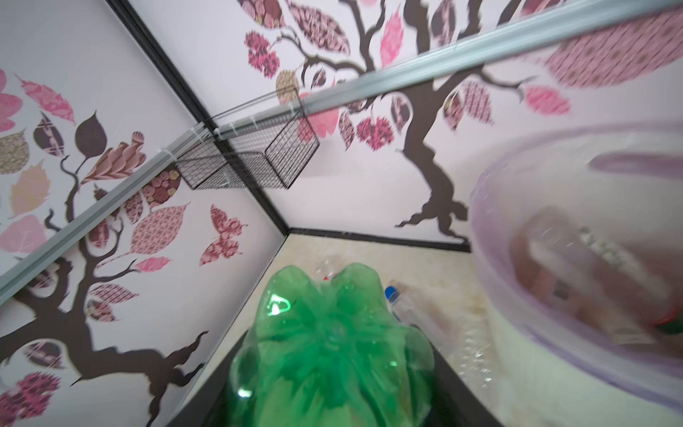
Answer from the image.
[request] Distance of the spot at pixel <447, 211> from camera < 0.3 meters? (Y/N)
[reply] N
[request] Let me check the distance from the spot at pixel <557, 213> to the spot at pixel <597, 117>.
[reply] It's about 0.148 meters.
[request] Is the spot at pixel <368, 240> nearer the camera than the spot at pixel <358, 119>, or is it the reverse?
[reply] Going with the spot at pixel <358, 119>.
[request] Has the spot at pixel <262, 247> got more than 2 meters of space between it and the camera? (Y/N)
[reply] N
[request] I'd like the distance from the camera to the spot at pixel <455, 129>.
[reply] Roughly 0.455 meters from the viewpoint.
